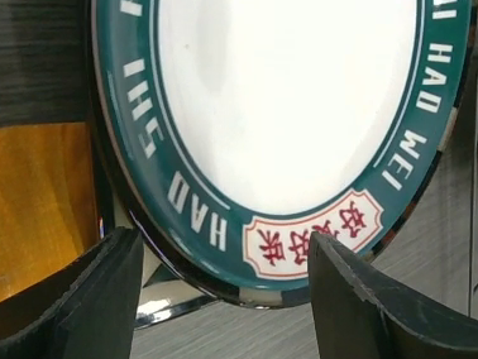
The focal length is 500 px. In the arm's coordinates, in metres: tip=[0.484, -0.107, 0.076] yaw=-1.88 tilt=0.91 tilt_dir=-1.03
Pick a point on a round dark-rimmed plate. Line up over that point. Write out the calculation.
Round dark-rimmed plate: at (282, 17)
Where the gripper would land: (188, 224)
Offset right in the image ≈ 0.055 m
Offset up in the image ≈ 0.068 m
Image right, in the arm's axes = (cos(yaw), sin(yaw)) = (cos(-1.88), sin(-1.88)) = (-0.304, -0.953)
Image up, in the arm's axes = (-sin(yaw), cos(yaw)) = (0.953, -0.304)
Move = offset right * image right + offset up * image up = 0.055 * (-0.304, -0.953) + 0.068 * (0.953, -0.304) = (0.048, -0.073) m
New position = tip + move = (0.484, -0.107) + (0.048, -0.073) = (0.532, -0.180) m
Length of the move = sqrt(0.048^2 + (-0.073)^2) = 0.087 m
Lined up before moving (within 0.02 m)? 0.087 >= 0.02, so no
